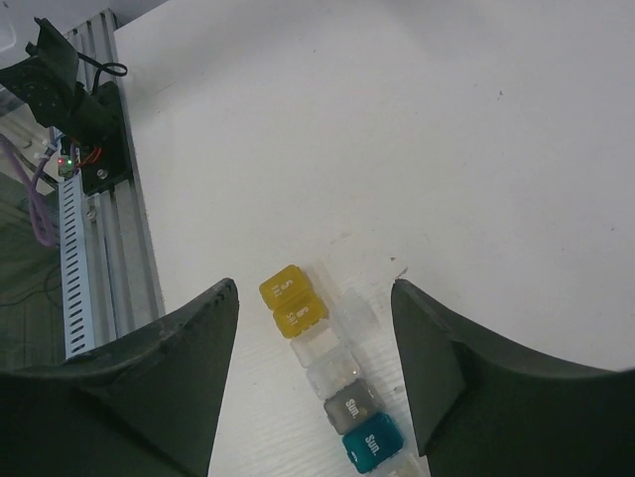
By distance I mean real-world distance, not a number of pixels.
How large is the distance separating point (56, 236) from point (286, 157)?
1.116 ft

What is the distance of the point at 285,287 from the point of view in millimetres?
346

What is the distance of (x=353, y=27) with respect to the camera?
0.494 metres

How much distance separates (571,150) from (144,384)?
39.5 centimetres

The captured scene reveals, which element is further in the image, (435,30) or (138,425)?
(435,30)

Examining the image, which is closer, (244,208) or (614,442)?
(614,442)

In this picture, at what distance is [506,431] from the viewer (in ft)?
0.203

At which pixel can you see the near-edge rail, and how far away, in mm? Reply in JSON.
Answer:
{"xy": [94, 258], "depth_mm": 464}

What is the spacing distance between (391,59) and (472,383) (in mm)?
453

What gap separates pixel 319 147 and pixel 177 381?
0.370 meters

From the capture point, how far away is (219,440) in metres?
0.332

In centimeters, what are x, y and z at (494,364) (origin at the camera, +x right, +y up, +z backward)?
(3.2, -2.2, -7.0)

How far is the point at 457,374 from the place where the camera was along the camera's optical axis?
0.265 ft

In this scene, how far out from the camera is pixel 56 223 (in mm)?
530

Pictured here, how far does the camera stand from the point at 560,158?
0.347 meters

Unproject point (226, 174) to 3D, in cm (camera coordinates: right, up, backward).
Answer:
(-10.8, 7.8, -45.3)

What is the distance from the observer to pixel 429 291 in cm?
33.3

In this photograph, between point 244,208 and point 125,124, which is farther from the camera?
point 125,124

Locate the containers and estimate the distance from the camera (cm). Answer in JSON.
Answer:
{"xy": [332, 383], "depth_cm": 31.6}
